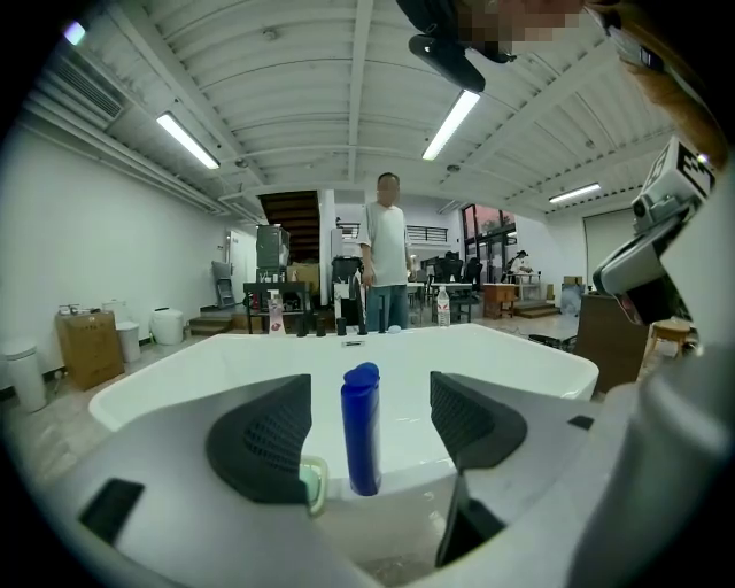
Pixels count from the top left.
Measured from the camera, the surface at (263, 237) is 291.4 centimeters away.
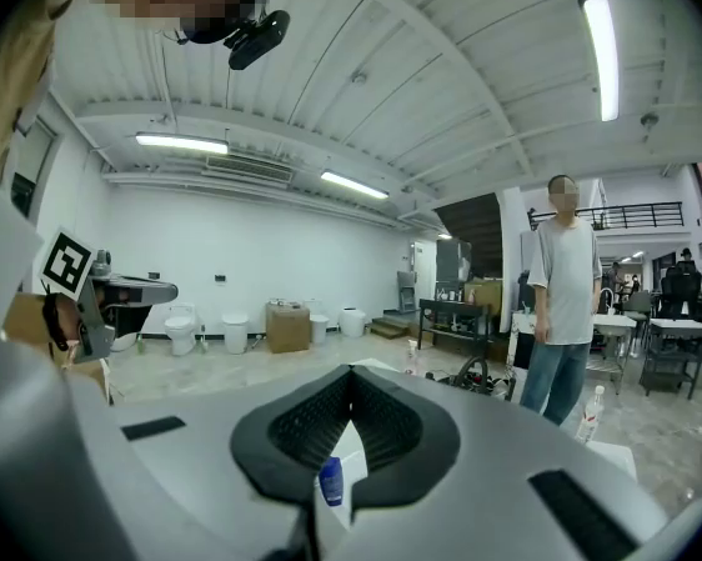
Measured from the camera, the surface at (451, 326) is 278.7 centimeters away.
